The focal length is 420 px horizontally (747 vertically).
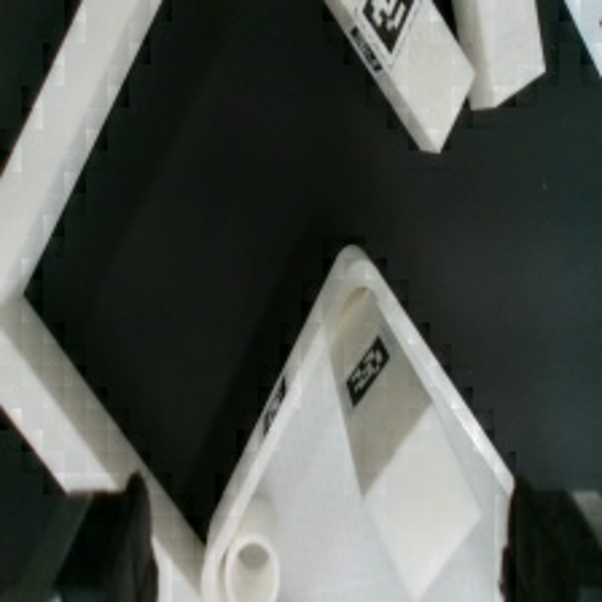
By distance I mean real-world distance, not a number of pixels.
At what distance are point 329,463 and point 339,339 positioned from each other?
0.220 feet

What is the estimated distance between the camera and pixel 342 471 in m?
0.28

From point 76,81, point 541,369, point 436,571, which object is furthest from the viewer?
point 541,369

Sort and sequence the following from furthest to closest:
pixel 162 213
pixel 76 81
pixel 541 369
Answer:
pixel 541 369 > pixel 162 213 > pixel 76 81

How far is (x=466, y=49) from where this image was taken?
24.5 centimetres

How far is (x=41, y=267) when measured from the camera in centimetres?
25.4

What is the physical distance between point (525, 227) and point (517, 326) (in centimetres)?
3.7

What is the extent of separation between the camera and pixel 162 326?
0.26 m

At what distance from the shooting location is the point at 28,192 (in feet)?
0.73

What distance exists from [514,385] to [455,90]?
125 mm

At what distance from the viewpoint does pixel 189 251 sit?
0.26 metres

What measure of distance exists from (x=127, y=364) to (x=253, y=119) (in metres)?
0.12

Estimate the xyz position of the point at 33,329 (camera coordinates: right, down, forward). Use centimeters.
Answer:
(-16.0, 1.1, 25.0)

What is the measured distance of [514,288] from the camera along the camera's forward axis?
10.89 inches

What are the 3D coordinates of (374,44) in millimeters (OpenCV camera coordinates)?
(37, -75, 224)

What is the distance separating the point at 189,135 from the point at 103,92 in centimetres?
4.7

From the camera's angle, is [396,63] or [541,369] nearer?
[396,63]

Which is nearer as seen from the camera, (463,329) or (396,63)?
(396,63)

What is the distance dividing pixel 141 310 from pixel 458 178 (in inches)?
7.94

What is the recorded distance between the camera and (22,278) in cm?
24.6

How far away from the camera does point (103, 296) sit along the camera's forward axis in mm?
258

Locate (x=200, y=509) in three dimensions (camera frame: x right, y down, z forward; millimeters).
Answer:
(-69, 79, 279)
